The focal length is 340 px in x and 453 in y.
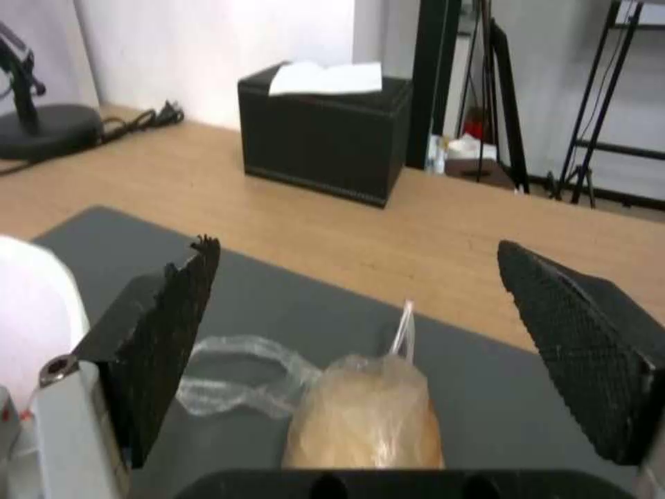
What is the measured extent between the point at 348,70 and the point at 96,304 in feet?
1.086

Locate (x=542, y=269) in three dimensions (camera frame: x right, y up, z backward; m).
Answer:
(0.061, -0.005, -0.099)

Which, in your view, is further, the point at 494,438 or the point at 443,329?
the point at 443,329

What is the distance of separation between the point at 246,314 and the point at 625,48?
1781 millimetres

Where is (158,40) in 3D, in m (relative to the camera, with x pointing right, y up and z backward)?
(-0.308, 0.272, -0.589)

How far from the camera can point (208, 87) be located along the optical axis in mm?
588

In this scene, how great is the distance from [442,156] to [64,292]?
2.266 ft

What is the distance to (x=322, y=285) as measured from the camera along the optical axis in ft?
1.003

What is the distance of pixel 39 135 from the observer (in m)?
0.481

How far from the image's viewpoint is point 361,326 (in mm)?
272

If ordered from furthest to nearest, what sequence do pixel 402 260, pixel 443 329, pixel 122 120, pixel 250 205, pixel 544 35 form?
pixel 544 35
pixel 122 120
pixel 250 205
pixel 402 260
pixel 443 329

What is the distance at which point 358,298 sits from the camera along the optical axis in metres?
0.295

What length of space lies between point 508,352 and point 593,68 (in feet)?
7.609

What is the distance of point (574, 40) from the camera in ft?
7.122

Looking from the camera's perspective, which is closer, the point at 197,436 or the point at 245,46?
the point at 197,436

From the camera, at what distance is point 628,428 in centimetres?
7.1

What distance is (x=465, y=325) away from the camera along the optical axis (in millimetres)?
277

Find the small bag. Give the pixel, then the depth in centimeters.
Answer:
[364, 421], 14.4 centimeters
